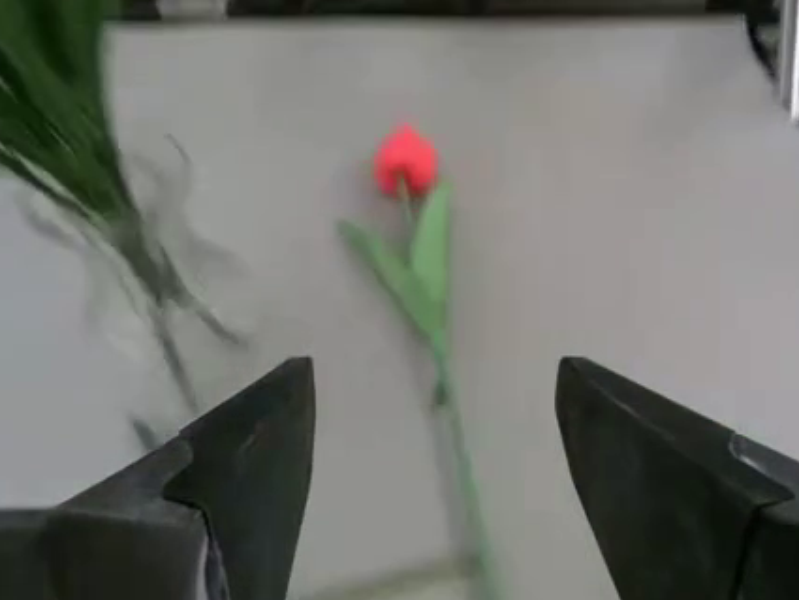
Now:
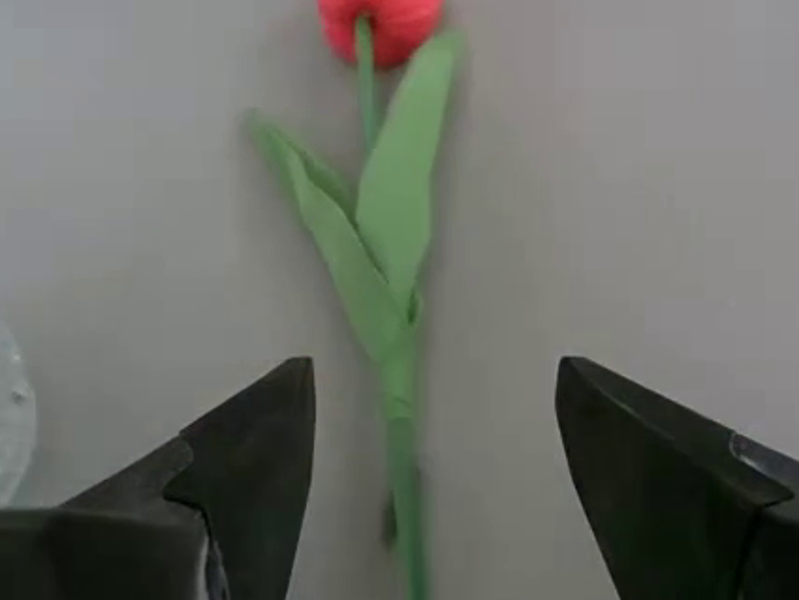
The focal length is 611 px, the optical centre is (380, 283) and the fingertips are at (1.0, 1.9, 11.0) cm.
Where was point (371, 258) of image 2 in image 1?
[422, 291]
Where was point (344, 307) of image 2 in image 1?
[412, 317]
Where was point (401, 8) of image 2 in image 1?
[421, 172]
